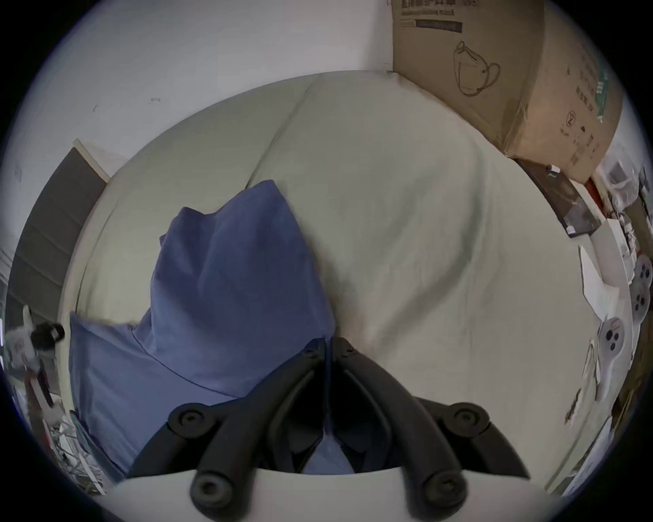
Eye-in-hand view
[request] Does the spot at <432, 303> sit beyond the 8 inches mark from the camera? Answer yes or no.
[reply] No.
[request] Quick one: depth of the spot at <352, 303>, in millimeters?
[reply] Around 131 millimeters.
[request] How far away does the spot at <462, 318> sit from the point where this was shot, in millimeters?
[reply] It's roughly 115 millimeters from the lens.
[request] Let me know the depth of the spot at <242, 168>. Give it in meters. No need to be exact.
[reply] Its depth is about 0.22 meters.
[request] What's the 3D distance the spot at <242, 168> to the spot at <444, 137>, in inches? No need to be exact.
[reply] Looks like 11 inches.
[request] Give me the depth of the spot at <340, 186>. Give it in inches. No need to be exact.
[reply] 7 inches.
